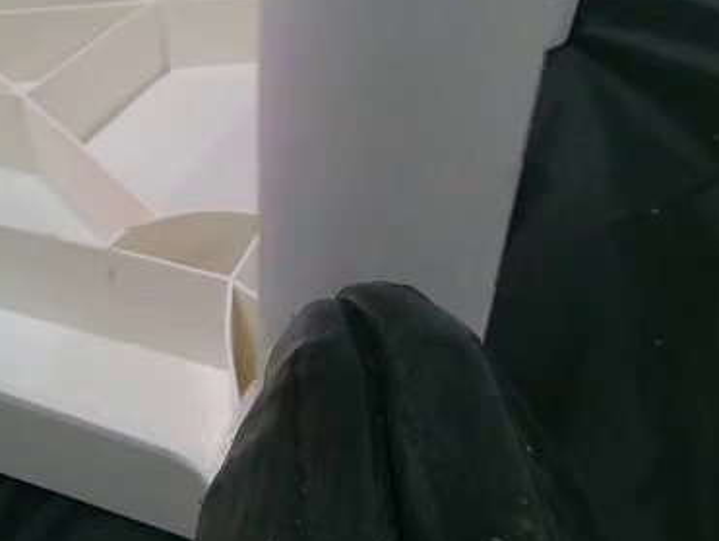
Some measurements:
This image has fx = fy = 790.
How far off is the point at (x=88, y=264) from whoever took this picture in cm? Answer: 17.4 cm
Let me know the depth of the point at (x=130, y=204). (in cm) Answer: 20.3 cm
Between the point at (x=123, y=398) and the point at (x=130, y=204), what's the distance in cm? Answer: 6.1 cm
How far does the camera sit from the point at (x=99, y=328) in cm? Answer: 17.9 cm
